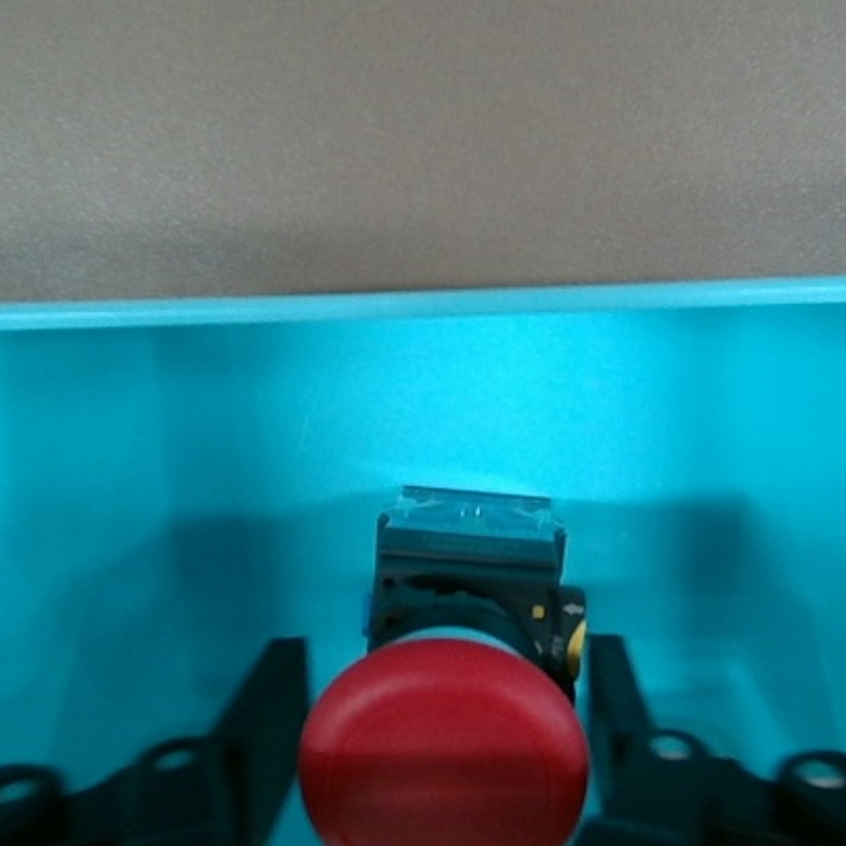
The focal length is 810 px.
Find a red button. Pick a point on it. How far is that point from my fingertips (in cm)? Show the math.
Where the fingertips would meet: at (447, 678), depth ≈ 16.4 cm
Red button: at (442, 748), depth ≈ 10.7 cm
Forward = object depth - fingertip depth = 10.7 - 16.4 = -5.7 cm
Right of the fingertips ≈ 0.3 cm
Down from the fingertips ≈ -1.2 cm
Total distance = √(forward² + right² + down²) = √((-5.7)² + 0.3² + (-1.2)²) = 5.8 cm
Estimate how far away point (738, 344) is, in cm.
17.3
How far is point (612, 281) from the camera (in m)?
0.172
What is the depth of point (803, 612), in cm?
15.5
